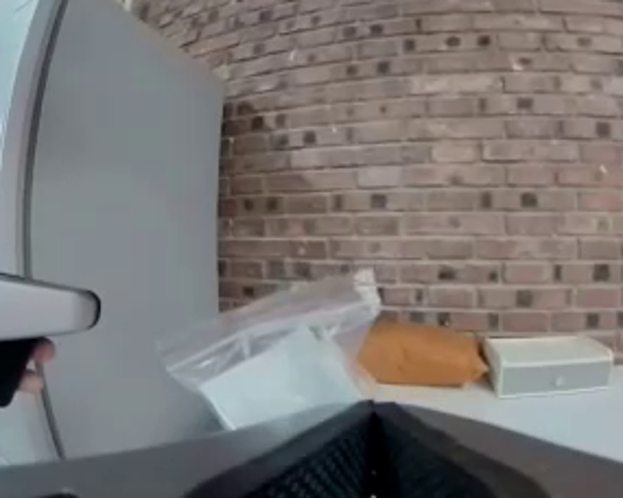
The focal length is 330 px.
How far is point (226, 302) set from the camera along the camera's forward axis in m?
0.984

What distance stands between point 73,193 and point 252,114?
1.833 feet

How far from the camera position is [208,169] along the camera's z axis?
862mm

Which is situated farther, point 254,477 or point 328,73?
point 328,73

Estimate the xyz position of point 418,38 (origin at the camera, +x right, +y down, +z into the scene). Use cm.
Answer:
(26.0, -55.5, 74.4)

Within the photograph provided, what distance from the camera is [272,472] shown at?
6.9 centimetres

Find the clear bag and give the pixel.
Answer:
(256, 352)

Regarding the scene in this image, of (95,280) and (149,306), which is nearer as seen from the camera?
(95,280)

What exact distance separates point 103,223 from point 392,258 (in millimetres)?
618

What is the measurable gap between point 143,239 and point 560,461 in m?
0.733

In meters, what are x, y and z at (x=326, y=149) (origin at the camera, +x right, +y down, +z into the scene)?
(0.035, -0.259, 0.847)

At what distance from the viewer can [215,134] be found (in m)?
0.878

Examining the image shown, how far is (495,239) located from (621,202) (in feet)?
1.119

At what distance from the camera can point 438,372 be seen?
0.594 m

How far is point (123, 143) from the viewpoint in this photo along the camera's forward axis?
0.602 metres

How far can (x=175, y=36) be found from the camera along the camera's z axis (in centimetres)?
105.3

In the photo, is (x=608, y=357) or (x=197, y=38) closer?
(x=608, y=357)

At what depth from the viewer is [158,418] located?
0.680m
